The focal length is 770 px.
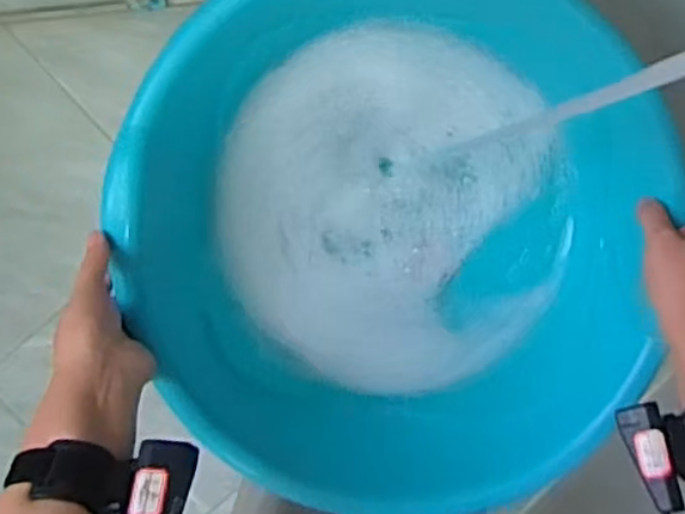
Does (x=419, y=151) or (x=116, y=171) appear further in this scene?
(x=419, y=151)

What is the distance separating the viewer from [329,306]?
30.41 inches

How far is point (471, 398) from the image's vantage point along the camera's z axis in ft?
2.52

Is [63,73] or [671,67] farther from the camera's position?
[63,73]

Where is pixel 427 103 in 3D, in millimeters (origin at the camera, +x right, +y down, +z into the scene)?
(83, -149, 733)

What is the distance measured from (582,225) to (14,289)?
0.89 meters

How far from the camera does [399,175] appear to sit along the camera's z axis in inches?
29.81

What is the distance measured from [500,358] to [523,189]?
0.560 feet

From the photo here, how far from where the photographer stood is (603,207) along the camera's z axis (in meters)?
0.69

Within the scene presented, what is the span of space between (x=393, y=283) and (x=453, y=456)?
0.579 ft

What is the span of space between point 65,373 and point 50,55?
30.41 inches

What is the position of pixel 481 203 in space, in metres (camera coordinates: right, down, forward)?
(0.139, -0.053, 0.760)

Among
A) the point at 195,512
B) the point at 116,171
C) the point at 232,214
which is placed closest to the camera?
the point at 116,171

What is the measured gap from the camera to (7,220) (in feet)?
4.03

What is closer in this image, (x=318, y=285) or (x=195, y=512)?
(x=318, y=285)

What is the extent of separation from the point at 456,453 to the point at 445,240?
8.17 inches

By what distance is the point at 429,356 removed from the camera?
2.579 feet

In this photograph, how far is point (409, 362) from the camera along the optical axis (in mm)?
784

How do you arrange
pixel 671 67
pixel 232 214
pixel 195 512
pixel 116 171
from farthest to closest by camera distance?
1. pixel 195 512
2. pixel 232 214
3. pixel 116 171
4. pixel 671 67

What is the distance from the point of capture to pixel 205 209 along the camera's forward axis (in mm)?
709

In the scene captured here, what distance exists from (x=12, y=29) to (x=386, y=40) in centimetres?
69.4

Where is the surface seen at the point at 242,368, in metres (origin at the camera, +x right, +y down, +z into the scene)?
(-0.088, 0.099, 0.725)

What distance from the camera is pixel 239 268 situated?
2.428ft
